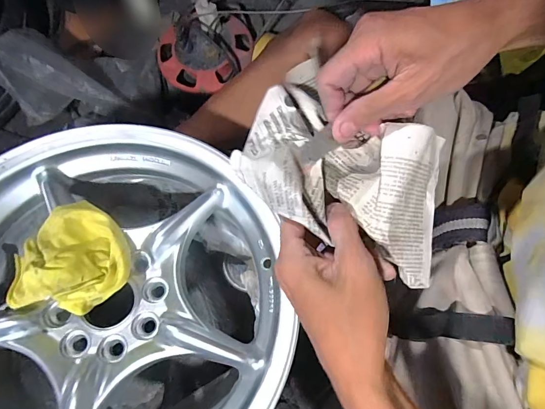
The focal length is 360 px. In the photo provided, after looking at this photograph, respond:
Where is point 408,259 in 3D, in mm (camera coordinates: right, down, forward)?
(112, 45, 290)

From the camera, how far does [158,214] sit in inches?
22.82

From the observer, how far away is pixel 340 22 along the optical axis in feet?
1.616

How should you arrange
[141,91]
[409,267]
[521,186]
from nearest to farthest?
[409,267]
[521,186]
[141,91]

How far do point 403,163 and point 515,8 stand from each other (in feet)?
0.401

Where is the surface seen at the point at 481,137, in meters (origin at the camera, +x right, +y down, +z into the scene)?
(0.247, -0.079, 0.412)

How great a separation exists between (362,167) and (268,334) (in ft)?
0.700

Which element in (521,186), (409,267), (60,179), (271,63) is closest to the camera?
(409,267)

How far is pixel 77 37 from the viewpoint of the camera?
823 mm

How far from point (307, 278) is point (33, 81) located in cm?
68.1

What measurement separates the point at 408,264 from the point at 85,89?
65.2 centimetres

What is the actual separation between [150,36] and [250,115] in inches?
18.71

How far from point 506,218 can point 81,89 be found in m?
0.706

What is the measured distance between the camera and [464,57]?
0.772ft

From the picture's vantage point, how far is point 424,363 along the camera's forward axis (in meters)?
0.355

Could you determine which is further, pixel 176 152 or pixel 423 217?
pixel 176 152

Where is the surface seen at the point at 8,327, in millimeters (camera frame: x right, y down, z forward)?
(-257, 120, 370)

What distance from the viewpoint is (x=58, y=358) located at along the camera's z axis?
379mm

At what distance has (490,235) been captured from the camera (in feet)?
1.109

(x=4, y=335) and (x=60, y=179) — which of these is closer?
(x=4, y=335)

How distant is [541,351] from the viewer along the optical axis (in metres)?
0.237

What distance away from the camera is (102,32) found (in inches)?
32.54
